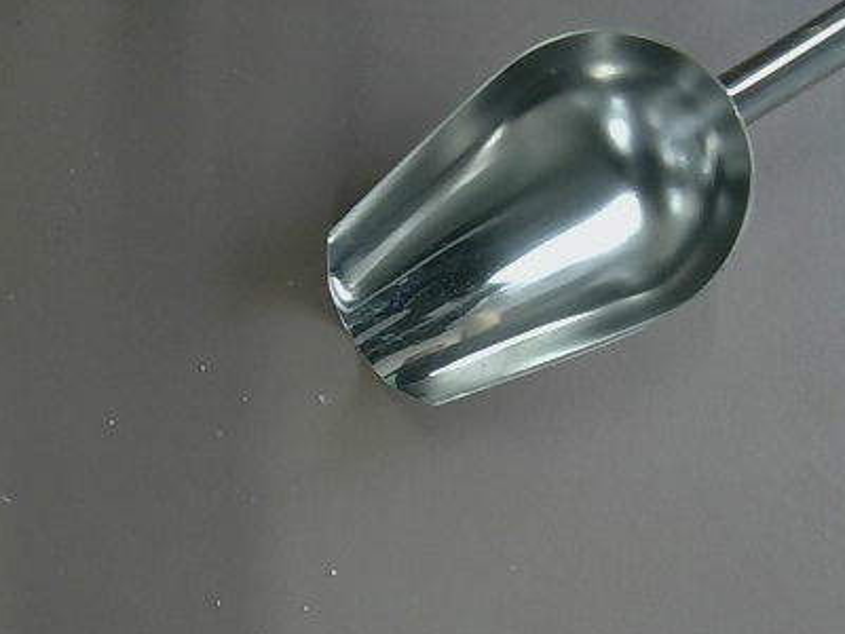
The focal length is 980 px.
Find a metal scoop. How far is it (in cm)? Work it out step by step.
Position in the image: (541, 241)
Edges: (596, 32), (740, 230)
Apparent size = sqrt((740 - 596)^2 + (230 - 32)^2) = 245 px
Physical size: about 8.0 cm
Distance from the camera = focal length * physical size / apparent size = 980 * 8.0 / 245 = 32.0 cm
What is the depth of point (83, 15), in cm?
34.5
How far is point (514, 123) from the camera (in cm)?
32.1
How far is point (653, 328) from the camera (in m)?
0.355
